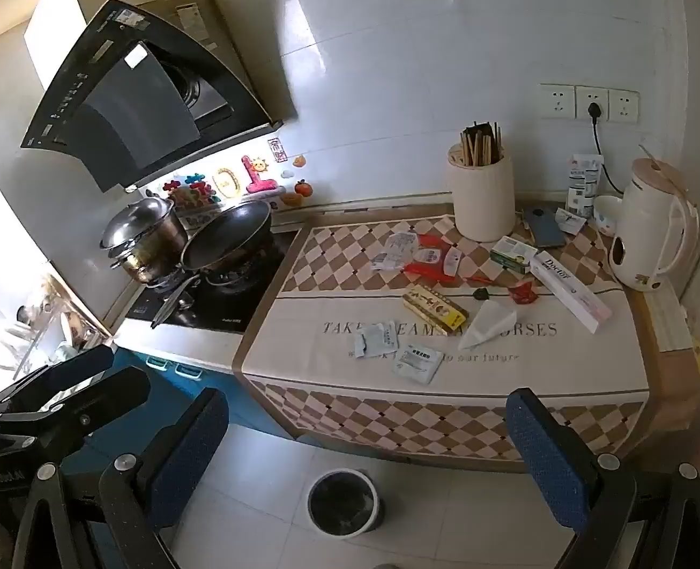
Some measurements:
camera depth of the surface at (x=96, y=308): 100 cm
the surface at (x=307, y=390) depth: 62 cm
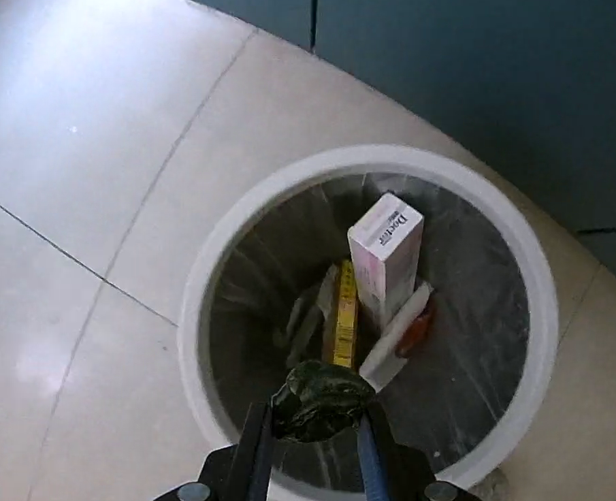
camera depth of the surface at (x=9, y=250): 48 cm
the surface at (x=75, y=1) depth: 48 cm
